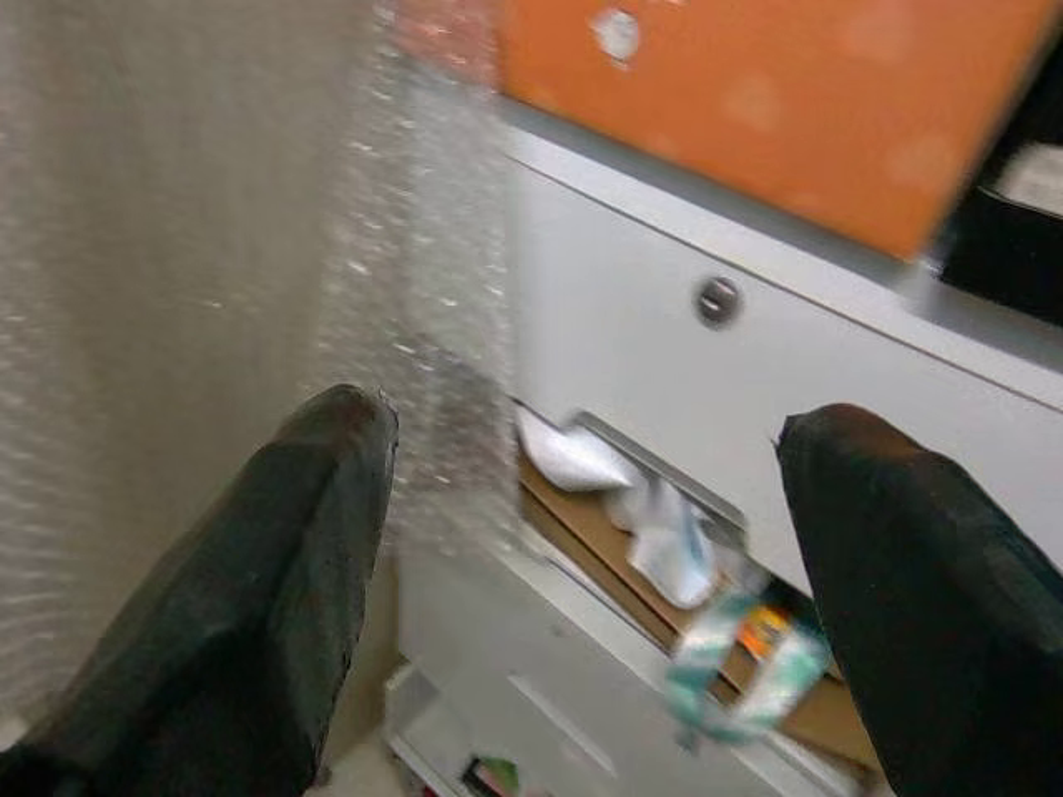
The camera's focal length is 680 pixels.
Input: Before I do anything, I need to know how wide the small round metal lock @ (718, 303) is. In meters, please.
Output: About 0.019 meters
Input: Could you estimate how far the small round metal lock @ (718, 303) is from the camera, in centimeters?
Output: About 28.5 centimeters
